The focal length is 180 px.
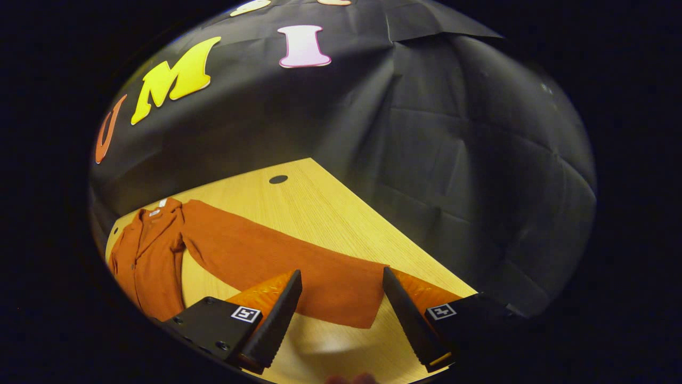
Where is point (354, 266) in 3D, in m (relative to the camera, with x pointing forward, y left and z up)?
(0.180, -0.014, -0.091)

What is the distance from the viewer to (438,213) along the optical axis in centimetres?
57.4

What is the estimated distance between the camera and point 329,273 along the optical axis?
6.79 inches

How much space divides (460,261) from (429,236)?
7.59 inches

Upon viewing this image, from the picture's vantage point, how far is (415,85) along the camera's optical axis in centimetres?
48.0

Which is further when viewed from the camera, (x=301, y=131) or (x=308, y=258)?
(x=301, y=131)

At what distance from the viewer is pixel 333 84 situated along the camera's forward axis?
0.483 meters

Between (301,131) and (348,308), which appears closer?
(348,308)

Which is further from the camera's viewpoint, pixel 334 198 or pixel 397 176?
pixel 397 176

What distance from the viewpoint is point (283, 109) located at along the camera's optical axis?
46.3 cm

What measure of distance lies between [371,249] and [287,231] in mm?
126

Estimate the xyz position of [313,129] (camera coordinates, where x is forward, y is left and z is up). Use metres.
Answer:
(0.559, 0.101, 0.271)

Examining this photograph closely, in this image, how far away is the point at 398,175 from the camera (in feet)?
2.202

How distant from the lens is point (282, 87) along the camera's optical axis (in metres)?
0.414

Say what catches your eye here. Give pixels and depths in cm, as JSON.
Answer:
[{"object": "outstretched sleeve", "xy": [300, 264], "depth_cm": 18.7}]

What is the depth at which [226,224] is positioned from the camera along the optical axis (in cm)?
26.1

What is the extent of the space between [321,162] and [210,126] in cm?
44.2

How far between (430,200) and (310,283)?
0.577 meters
